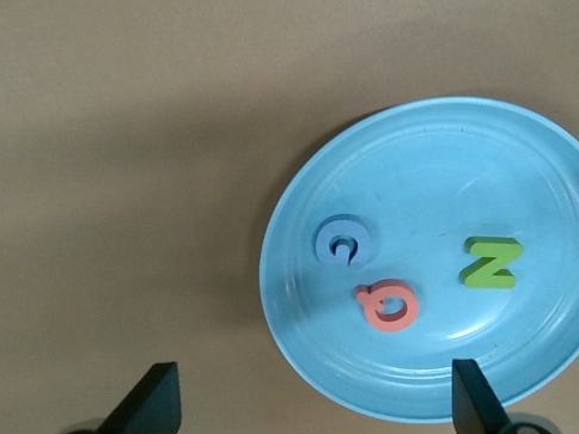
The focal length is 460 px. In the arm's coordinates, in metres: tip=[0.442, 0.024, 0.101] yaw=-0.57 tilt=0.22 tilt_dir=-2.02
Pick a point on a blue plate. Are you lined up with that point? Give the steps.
Blue plate: pixel (559, 176)
Spot straight below the gripper: (319, 251)
Error right in the image ≈ 0.130 m
Error up in the image ≈ 0.040 m
Image right, in the arm's axes = (cos(yaw), sin(yaw)) = (cos(-0.57), sin(-0.57)) = (0.842, -0.540)
Image up, in the arm's axes = (-sin(yaw), cos(yaw)) = (0.540, 0.842)
Move = error right × image right + error up × image up = 0.130 × (0.842, -0.540) + 0.040 × (0.540, 0.842) = (0.131, -0.037) m
New position = tip + move = (0.442, 0.024) + (0.131, -0.037) = (0.573, -0.013) m
Length of the move = √(0.131² + (-0.037)²) = 0.136 m
Lined up (within 0.02 m)? 0.136 ≥ 0.02, so no
